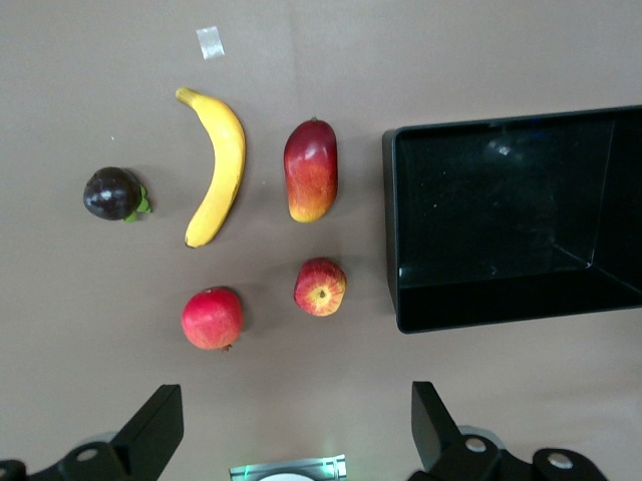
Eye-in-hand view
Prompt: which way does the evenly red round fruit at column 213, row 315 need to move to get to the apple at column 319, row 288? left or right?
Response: right

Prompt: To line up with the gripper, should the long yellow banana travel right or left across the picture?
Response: right

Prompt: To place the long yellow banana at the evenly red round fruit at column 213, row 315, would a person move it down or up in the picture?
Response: down

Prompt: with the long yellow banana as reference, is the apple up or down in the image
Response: down

